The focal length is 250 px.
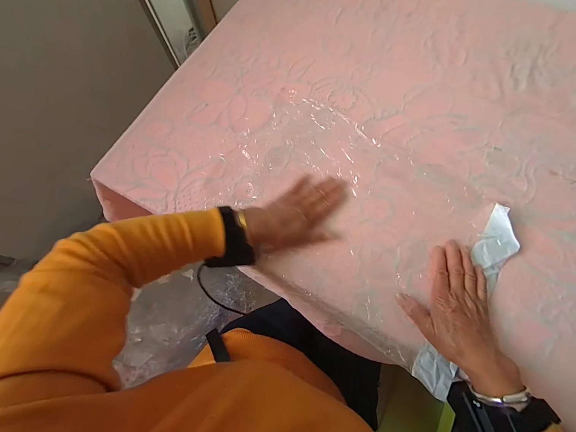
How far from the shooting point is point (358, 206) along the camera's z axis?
16.66 inches

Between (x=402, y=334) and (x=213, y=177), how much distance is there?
38.4cm

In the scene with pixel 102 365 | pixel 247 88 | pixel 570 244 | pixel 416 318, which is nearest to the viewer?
pixel 102 365

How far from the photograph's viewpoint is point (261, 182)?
1.464 ft

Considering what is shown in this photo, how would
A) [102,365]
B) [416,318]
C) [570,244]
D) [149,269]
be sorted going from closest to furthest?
[102,365] < [149,269] < [416,318] < [570,244]

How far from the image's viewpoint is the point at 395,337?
35.1 centimetres

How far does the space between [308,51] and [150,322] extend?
93.5 centimetres

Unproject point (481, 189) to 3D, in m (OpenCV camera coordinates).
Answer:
(0.323, -0.044, 0.423)

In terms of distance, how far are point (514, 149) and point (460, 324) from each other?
1.085ft

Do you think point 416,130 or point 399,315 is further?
point 416,130

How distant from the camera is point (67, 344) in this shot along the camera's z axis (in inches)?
7.92

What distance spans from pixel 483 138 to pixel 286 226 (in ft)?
1.29

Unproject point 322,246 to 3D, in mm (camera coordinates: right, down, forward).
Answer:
(54, 49, 401)

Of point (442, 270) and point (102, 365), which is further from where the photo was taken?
point (442, 270)

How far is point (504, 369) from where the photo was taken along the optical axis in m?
0.29

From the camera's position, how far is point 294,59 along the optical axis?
536 millimetres

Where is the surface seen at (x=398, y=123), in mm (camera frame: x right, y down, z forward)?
(206, -173, 475)

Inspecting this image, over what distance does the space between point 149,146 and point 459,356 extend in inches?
22.89

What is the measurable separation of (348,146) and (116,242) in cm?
37.4

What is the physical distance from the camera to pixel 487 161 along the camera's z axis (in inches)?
17.30

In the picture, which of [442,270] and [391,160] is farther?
[391,160]

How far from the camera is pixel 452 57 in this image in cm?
52.2

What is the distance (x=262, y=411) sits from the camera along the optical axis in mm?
236
